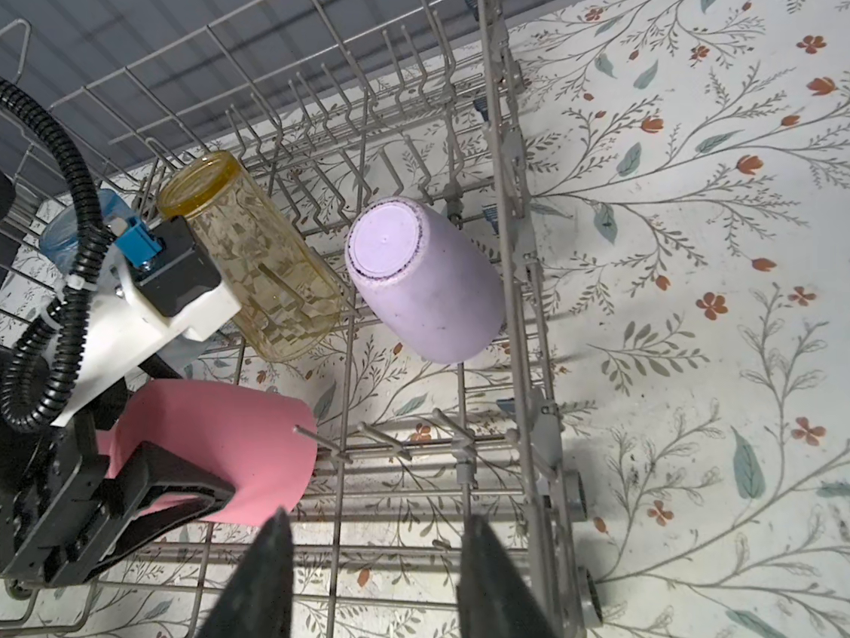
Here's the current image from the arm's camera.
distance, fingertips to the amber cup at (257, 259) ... 26.9cm
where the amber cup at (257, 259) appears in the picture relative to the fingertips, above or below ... above
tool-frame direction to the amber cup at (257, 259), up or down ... down
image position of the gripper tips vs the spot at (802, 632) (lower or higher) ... higher
